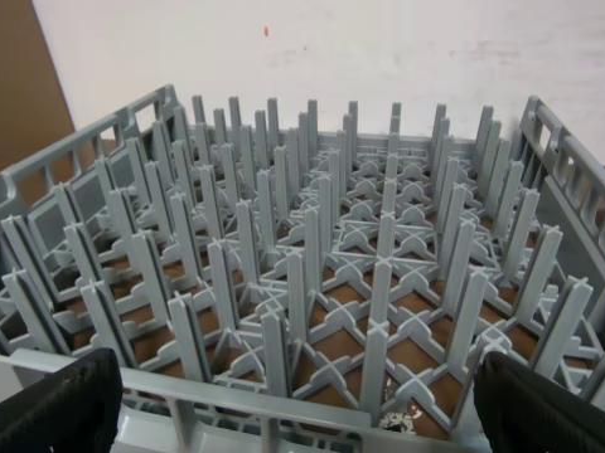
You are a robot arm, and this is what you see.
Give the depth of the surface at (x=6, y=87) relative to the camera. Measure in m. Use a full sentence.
The camera is separated from the surface at (x=6, y=87) by 0.554 m.
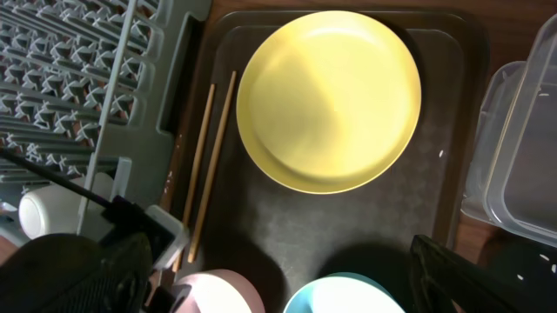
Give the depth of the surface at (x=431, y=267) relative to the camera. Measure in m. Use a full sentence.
The camera is separated from the surface at (x=431, y=267) by 0.077 m.
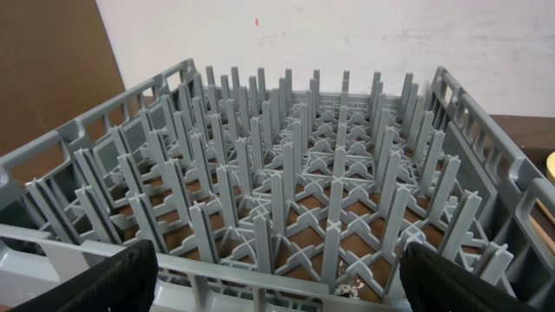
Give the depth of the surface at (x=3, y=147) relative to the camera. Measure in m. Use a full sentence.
The camera is separated from the surface at (x=3, y=147) by 0.447 m.
